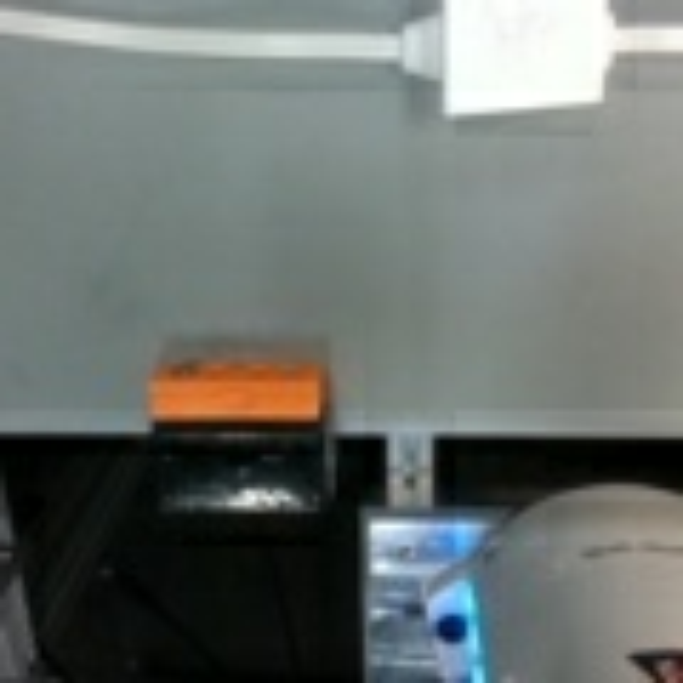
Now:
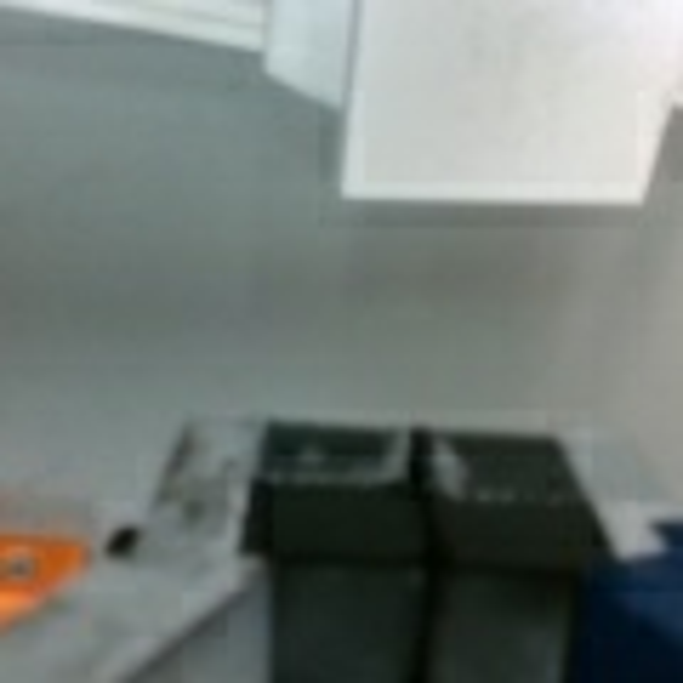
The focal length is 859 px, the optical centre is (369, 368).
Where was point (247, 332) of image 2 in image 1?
[406, 218]
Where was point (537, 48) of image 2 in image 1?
[533, 28]
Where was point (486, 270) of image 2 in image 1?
[535, 163]
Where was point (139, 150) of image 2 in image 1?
[343, 124]
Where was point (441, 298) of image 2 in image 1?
[511, 183]
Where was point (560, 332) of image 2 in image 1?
[584, 194]
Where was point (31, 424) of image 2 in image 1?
[294, 288]
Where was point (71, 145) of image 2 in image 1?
[310, 126]
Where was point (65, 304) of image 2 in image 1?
[310, 214]
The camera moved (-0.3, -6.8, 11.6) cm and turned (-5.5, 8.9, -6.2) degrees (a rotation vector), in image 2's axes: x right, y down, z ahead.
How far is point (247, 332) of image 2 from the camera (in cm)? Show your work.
In image 1: (406, 218)
Lens distortion: small
Without the rotation = (406, 218) rotated by (5.5, -8.9, 6.2) degrees = (293, 128)
Parallax in y = 128 - 332 = -204 px
Pixels from centre = 128 - 368 = -240 px
Depth = (focal length × move down - pixels from centre × move ahead) / parallax = (859 × (-6.8) - (-240) × 11.6) / (-204) = (-5841.2 - (-2784)) / (-204) = -3057.2 / (-204) = 15.0 cm
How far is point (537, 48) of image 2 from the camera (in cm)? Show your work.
In image 1: (533, 28)
Lens distortion: small
Without the rotation = (533, 28) rotated by (5.5, -8.9, 6.2) degrees = (443, -50)
Parallax in y = -50 - 48 = -98 px
Pixels from centre = -50 - 368 = -418 px
Depth = (focal length × move down - pixels from centre × move ahead) / parallax = (859 × (-6.8) - (-418) × 11.6) / (-98) = (-5841.2 - (-4848.8)) / (-98) = -992.4 / (-98) = 10.1 cm
